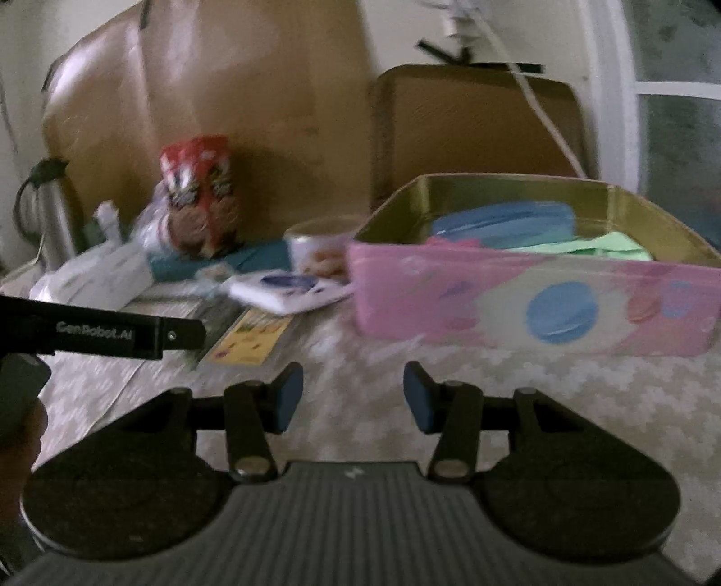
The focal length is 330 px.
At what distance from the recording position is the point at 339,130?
48.1cm

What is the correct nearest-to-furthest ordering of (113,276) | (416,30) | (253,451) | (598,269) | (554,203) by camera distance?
(253,451) < (598,269) < (554,203) < (113,276) < (416,30)

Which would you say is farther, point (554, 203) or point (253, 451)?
point (554, 203)

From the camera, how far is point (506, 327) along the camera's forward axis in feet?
0.631

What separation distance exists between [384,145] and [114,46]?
0.588 meters

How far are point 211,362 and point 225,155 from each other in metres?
0.362

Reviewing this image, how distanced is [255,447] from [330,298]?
0.205 metres

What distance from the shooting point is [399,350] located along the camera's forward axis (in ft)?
0.705

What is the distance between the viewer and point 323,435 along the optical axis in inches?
6.34

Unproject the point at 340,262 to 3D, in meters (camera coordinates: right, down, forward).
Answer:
(-0.010, -0.025, 0.304)

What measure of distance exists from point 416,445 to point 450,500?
4.32 inches

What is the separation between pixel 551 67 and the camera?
39.7 cm

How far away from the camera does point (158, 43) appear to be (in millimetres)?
414

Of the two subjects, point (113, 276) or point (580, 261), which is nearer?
point (580, 261)

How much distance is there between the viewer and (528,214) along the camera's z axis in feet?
0.934

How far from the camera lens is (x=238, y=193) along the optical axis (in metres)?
0.538

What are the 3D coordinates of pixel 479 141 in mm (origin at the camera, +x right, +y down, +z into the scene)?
(190, -220, 441)

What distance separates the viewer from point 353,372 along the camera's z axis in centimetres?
20.1

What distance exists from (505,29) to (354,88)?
279 mm

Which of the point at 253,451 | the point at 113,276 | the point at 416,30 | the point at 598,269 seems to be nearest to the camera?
the point at 253,451

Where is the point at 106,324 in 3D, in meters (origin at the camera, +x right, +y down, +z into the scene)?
(-0.118, 0.017, 0.131)

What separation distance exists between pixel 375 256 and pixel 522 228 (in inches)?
6.91

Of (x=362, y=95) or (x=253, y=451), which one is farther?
(x=362, y=95)
